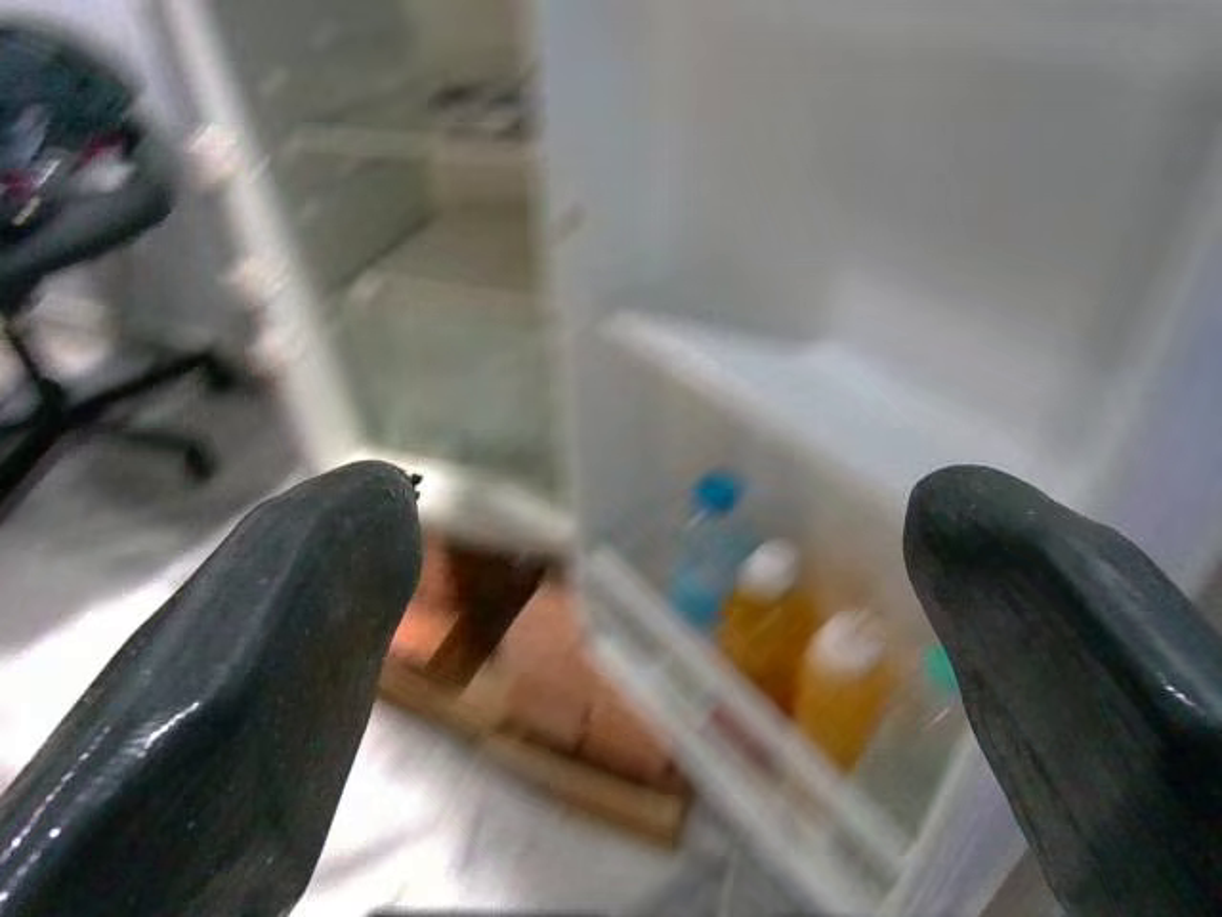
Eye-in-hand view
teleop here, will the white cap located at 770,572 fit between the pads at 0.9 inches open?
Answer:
No.
